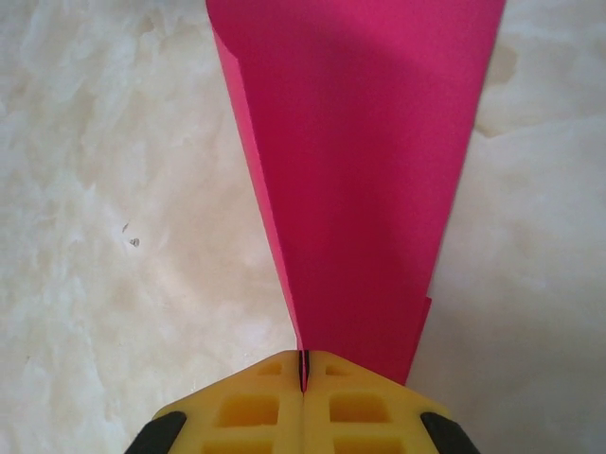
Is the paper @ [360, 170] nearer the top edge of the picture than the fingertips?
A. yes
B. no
A

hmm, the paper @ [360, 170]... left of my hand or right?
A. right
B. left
A

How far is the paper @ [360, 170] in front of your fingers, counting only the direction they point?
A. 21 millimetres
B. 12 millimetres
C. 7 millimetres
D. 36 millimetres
D

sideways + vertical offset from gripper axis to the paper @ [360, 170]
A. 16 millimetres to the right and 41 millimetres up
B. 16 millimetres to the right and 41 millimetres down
A

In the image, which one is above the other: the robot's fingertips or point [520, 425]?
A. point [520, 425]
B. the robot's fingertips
B

